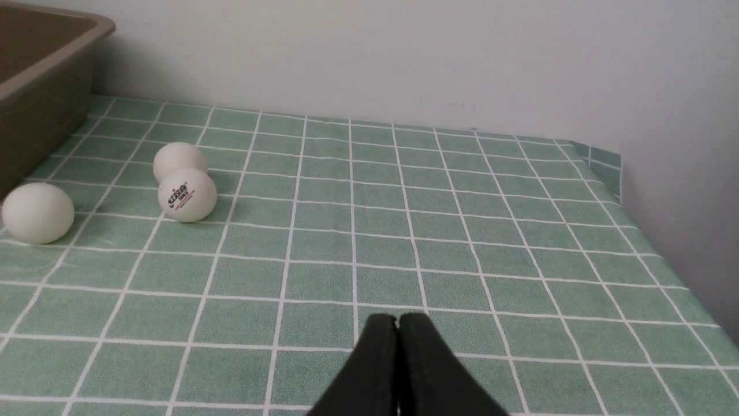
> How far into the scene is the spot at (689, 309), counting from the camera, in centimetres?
38.1 centimetres
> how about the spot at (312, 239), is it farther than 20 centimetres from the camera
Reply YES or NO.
YES
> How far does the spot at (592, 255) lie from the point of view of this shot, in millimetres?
421 millimetres
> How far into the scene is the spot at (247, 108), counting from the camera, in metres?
0.560 metres
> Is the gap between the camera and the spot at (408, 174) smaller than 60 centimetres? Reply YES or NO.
YES
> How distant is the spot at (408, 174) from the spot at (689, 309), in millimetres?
250 millimetres
